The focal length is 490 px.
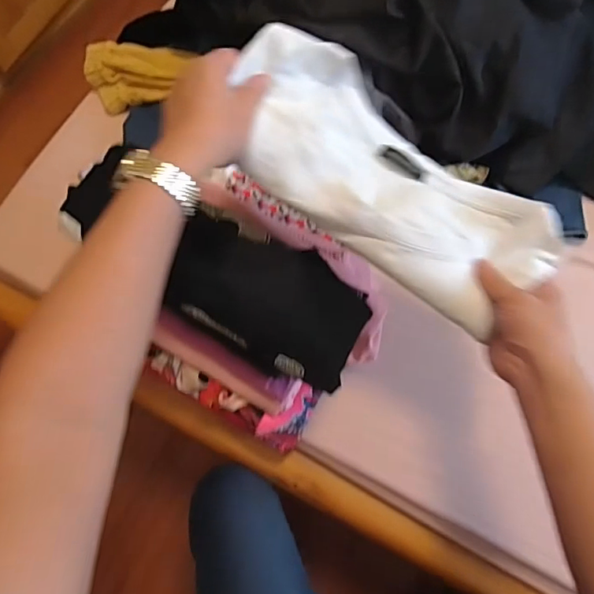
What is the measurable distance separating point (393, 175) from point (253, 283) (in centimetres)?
20.8

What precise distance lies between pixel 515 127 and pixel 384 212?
36.8 centimetres

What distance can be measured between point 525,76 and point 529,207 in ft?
0.88

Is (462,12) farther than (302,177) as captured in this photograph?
Yes

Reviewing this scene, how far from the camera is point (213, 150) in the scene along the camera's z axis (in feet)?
1.43

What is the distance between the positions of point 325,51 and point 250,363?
352mm

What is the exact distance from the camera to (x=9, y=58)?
1.36 metres

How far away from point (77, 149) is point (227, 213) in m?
0.39

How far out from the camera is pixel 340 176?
1.590 ft

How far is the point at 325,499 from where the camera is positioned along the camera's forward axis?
0.67m

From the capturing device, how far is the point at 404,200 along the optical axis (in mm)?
494

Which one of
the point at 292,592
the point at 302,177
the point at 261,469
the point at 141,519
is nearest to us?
the point at 302,177

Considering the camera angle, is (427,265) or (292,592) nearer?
(427,265)

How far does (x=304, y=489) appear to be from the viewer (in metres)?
0.67

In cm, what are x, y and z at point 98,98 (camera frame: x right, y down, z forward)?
(-34.1, -33.9, 84.3)

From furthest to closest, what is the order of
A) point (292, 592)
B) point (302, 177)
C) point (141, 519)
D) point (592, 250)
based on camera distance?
point (141, 519) > point (592, 250) > point (292, 592) > point (302, 177)

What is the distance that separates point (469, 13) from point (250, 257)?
403mm

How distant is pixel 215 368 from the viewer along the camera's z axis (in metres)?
0.62

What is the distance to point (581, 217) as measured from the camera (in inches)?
29.66

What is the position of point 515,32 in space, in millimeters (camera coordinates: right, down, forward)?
(272, -329, 612)

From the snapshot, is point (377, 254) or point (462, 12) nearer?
point (377, 254)

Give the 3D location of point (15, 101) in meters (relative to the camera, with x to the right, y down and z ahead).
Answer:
(-0.804, -0.559, 1.405)

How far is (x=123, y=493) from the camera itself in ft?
3.51
